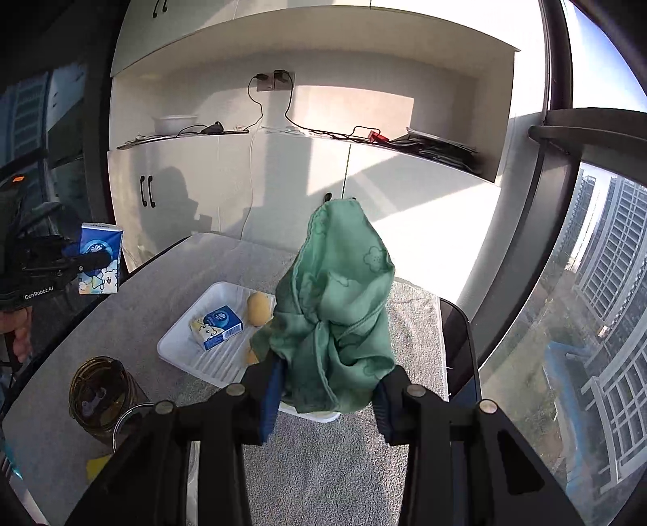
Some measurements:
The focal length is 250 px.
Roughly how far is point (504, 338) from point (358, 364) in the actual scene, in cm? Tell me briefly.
In the real scene, point (504, 338) and point (358, 364) are separated by 72.9 cm, point to point.
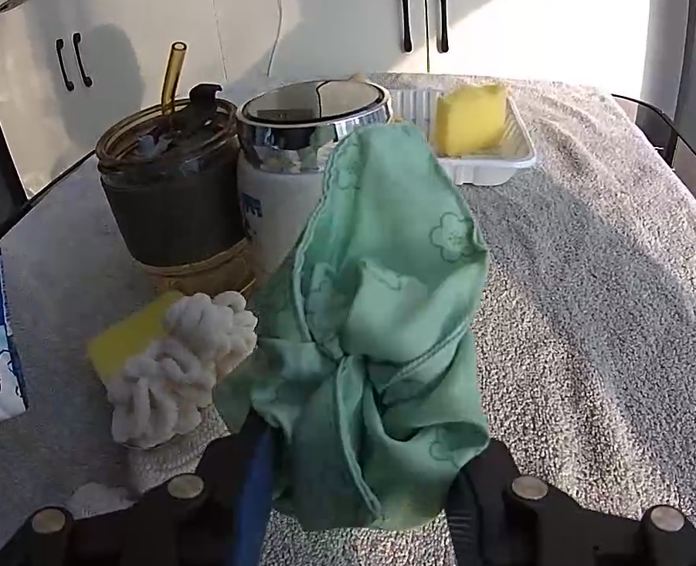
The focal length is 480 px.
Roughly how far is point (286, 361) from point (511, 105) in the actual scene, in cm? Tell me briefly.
In the real scene, point (286, 361) and point (511, 105) are separated by 43.7 cm, point to point.
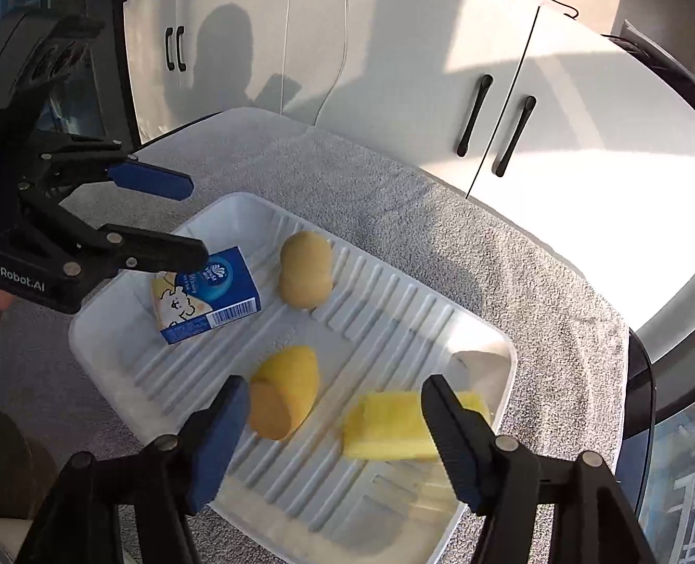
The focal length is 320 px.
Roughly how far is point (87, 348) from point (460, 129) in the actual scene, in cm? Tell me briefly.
In the real scene, point (87, 348) and point (460, 129) are separated by 48.9 cm, point to point.
